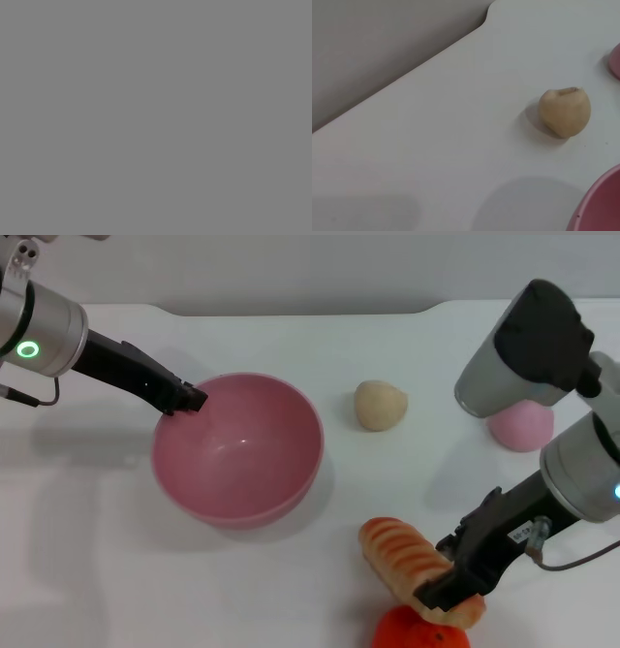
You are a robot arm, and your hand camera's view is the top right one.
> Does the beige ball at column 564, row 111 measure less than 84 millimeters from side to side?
Yes
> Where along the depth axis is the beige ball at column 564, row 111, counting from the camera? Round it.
14 inches or so.
